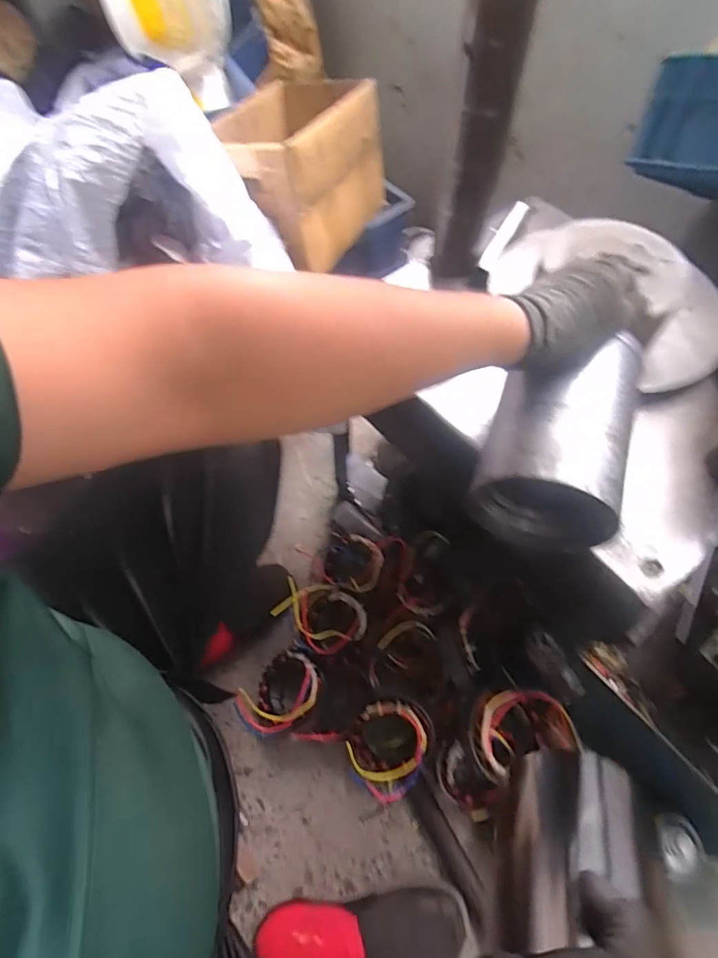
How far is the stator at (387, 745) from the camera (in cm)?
69.4
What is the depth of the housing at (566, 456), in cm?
44.1
